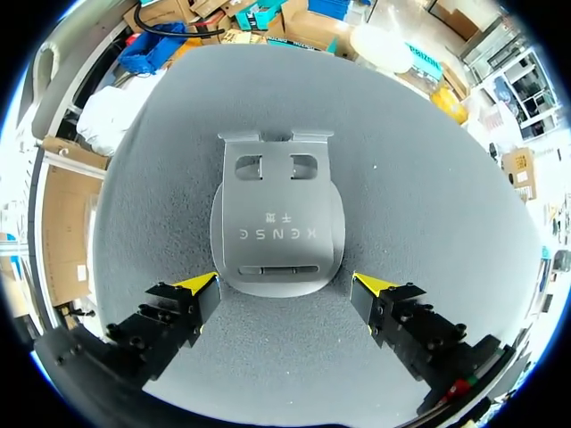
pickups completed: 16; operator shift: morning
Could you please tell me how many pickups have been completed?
So far, 16 pickups have been completed.
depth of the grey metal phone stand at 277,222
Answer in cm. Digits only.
9.6
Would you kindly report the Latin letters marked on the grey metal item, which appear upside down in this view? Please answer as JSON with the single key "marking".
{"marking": "KENSE"}
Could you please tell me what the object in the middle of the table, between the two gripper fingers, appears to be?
It appears to be a grey metal stand, like those used to hold a phone or tablet.
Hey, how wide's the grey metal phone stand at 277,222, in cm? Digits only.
8.3
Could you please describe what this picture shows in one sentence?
A wide-angle view shows two black gripper fingers with yellow tips on either side of a grey metal object on a grey table, with boxes and other clutter around the edges.
